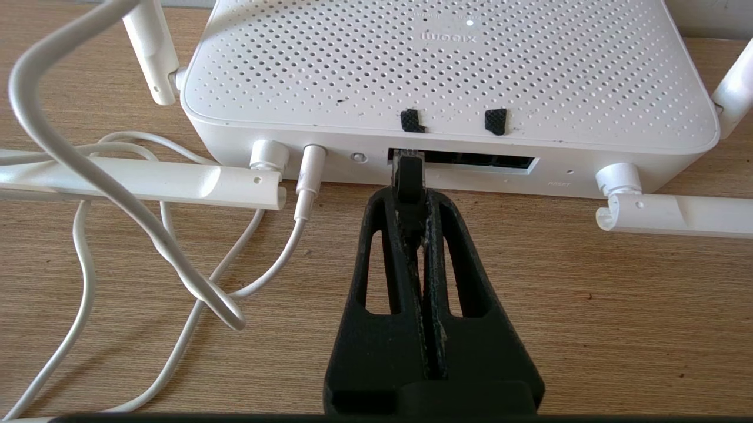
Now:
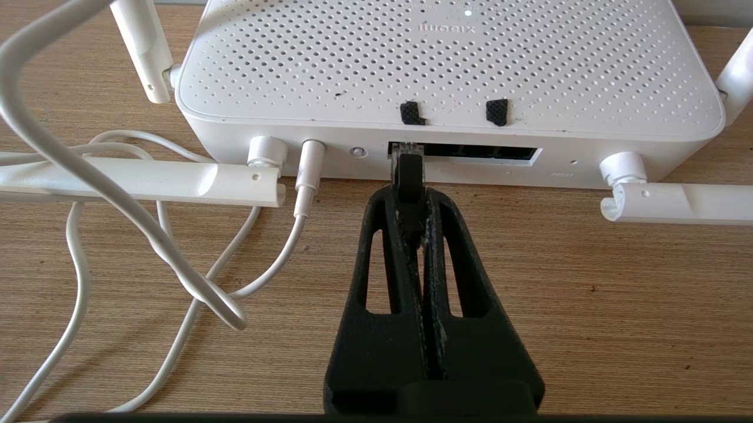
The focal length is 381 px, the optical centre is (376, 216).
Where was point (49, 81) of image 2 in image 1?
[57, 83]
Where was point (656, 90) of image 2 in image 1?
[653, 102]
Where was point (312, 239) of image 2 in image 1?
[314, 243]
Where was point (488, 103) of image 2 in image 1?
[487, 112]
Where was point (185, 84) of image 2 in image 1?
[190, 87]
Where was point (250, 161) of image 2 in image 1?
[253, 164]
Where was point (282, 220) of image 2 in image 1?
[285, 223]
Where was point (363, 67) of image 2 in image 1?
[365, 74]
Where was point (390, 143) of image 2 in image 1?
[391, 150]
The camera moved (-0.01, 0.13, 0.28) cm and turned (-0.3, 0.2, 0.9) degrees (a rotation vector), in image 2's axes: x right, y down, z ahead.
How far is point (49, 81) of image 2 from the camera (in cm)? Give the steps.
In image 1: (57, 83)
Lens distortion: small
Corrected for the turn = (57, 83) rotated by (0.3, -0.2, -0.9) degrees = (52, 85)
Parallax in y = 85 - 81 = 4 px, too small to triangulate
Depth by eye ~ 21.1 cm
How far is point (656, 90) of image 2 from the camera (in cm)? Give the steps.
In image 1: (653, 102)
Lens distortion: small
Corrected for the turn = (653, 102) rotated by (0.3, -0.2, -0.9) degrees = (650, 96)
Parallax in x = 650 - 656 = -6 px, too small to triangulate
Depth by eye ~ 14.7 cm
